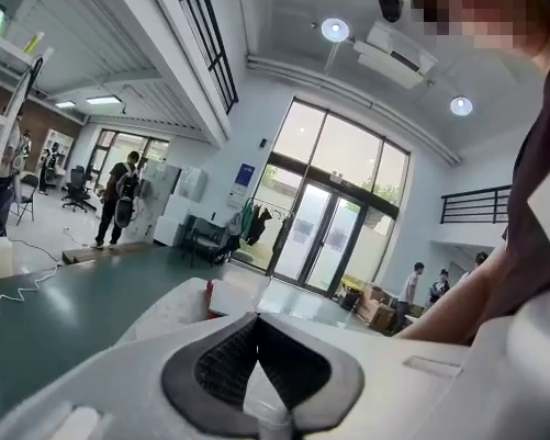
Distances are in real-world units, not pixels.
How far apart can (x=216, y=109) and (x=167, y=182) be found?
168.5cm

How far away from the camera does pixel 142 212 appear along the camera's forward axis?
279.5cm

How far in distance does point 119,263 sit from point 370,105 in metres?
5.720

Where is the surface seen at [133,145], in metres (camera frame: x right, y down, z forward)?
(-3.907, -2.209, 3.502)

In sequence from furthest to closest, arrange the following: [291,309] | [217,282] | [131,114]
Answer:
[131,114], [291,309], [217,282]

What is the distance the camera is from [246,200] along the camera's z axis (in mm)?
3399

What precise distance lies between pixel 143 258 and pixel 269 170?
3019 mm

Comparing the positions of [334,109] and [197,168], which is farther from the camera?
[334,109]

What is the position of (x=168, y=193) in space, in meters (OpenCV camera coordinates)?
(-2.074, -0.549, 2.854)

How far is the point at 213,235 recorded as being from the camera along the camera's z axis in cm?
300.2

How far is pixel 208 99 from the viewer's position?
2.155 meters

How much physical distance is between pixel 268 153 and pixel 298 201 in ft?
4.050

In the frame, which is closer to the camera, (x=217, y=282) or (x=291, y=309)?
(x=217, y=282)

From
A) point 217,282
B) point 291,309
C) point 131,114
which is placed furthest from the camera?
point 131,114

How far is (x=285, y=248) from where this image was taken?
3687mm

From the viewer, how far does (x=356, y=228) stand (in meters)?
3.771

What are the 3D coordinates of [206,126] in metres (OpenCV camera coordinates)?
(-1.136, -1.644, 2.537)

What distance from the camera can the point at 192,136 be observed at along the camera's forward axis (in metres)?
3.284

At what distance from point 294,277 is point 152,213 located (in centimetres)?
339.2

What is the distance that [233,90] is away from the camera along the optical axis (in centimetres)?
304.8

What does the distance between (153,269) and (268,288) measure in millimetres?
1961

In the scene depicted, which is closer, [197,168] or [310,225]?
[197,168]

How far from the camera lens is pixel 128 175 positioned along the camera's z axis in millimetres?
1776
